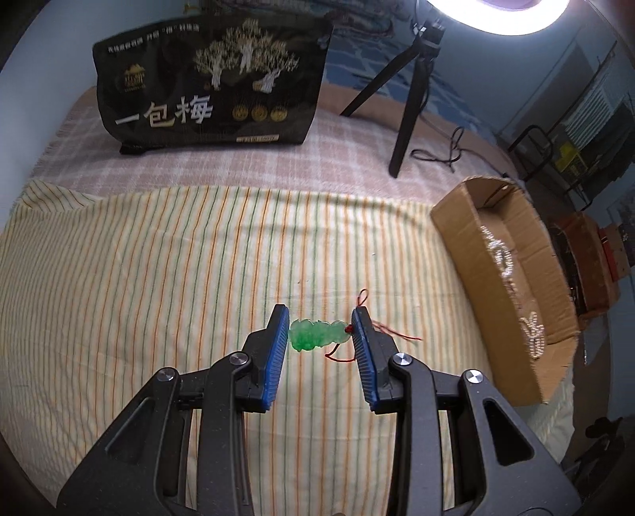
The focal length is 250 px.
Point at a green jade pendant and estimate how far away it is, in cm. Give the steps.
Location: (307, 334)
Endpoints: (318, 320), (320, 347)
Apparent span = √((320 − 318)² + (347 − 320)²) = 27 px
Real span ≈ 1.3 cm
Distance from the camera = focal length × real span / apparent span = 250 × 1.3 / 27 = 12.0 cm
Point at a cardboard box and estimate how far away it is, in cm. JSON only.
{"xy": [495, 203], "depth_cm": 30.1}
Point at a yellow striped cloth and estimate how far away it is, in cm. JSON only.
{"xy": [118, 289], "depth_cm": 14.7}
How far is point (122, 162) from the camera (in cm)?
19.8
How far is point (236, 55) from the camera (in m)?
0.159
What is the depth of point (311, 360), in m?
0.168
